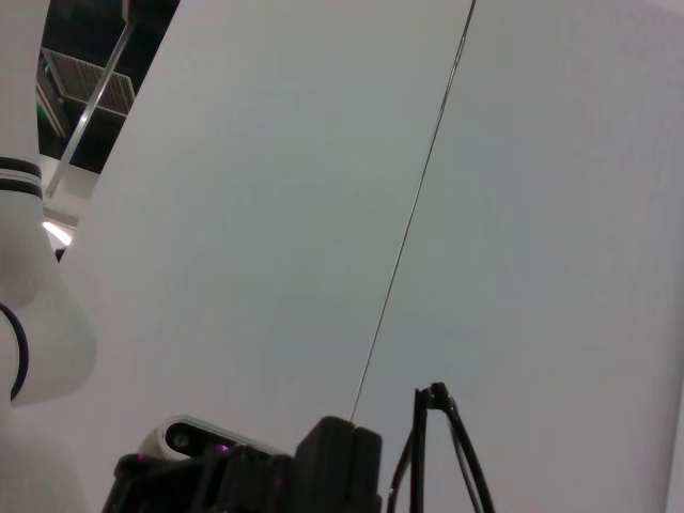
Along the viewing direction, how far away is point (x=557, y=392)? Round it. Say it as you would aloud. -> seventy-seven centimetres
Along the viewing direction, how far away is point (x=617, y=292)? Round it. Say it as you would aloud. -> eighty centimetres
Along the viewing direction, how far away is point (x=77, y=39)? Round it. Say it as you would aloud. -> one hundred seventy-five centimetres
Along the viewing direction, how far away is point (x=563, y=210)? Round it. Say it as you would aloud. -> eighty-three centimetres
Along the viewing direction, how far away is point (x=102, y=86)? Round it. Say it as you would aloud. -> one hundred seventy-three centimetres
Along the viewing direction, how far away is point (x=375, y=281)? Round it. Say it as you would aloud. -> seventy-nine centimetres
